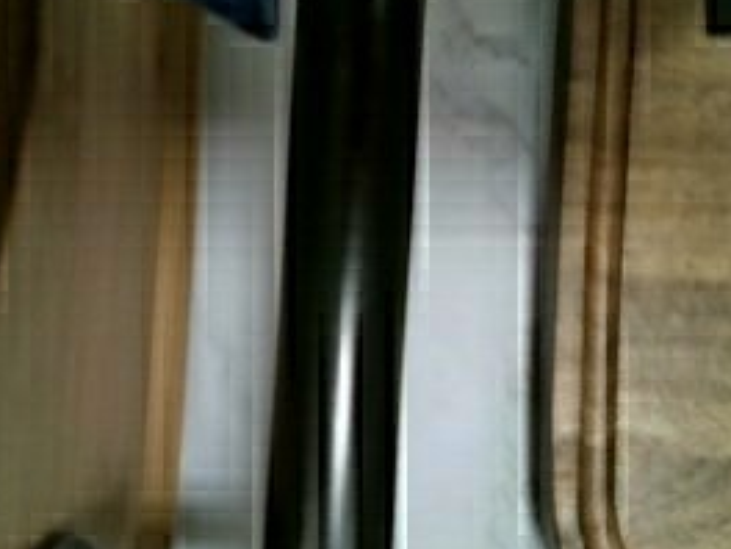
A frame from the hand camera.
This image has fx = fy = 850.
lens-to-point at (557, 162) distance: 21.4cm
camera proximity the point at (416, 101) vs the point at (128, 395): The point at (416, 101)
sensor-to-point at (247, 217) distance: 22.2cm
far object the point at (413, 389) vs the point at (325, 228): The point at (413, 389)
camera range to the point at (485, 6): 22.4cm
